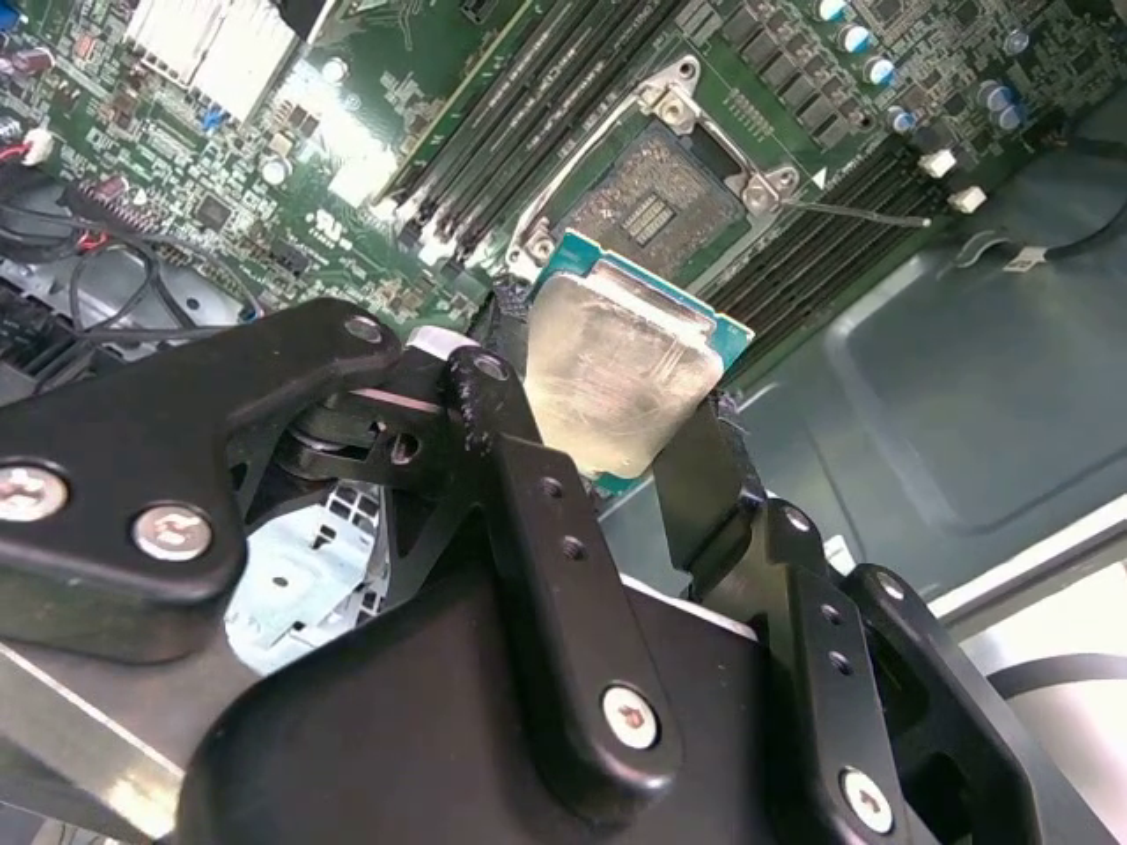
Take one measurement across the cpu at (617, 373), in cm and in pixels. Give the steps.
Actual size: about 4.0 cm
Edge pixels: (527, 321), (687, 414)
Size in the image = sqrt((687 - 527)^2 + (414 - 321)^2) = 185 px
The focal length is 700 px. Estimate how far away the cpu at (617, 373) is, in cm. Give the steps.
Distance = focal length * actual size / size in the image = 700 * 4.0 / 185 = 15.1 cm
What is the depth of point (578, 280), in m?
0.134
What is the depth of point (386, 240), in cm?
28.3
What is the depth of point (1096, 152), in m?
0.237
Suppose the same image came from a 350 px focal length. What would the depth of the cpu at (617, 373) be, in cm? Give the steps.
Distance = focal length * actual size / size in the image = 350 * 4.0 / 185 = 7.6 cm
